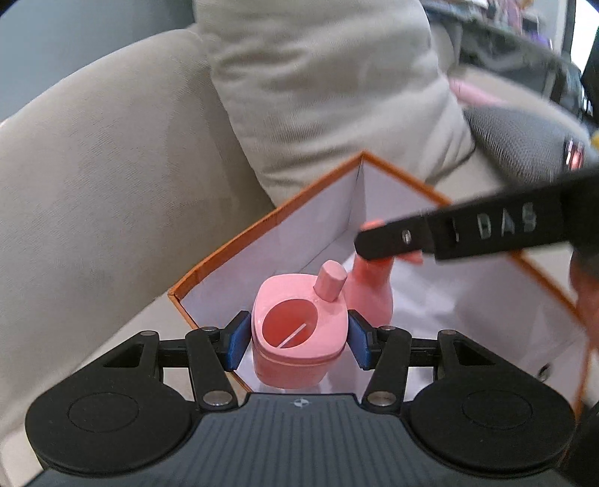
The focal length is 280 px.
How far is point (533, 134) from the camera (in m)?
0.335
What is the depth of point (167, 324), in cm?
28.1
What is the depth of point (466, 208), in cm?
10.4
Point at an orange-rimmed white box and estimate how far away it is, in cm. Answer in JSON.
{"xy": [498, 300], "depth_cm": 22.5}
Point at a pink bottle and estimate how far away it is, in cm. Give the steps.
Position in the image: (300, 311)
Edges: (252, 325), (347, 323)
Size in the image = √((347 − 252)² + (325 − 323)²) = 95 px
Physical size ≈ 4.4 cm
Depth = focal length × physical size ÷ size in the image = 280 × 4.4 ÷ 95 = 13.0 cm
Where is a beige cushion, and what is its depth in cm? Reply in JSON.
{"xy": [315, 81], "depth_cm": 25.2}
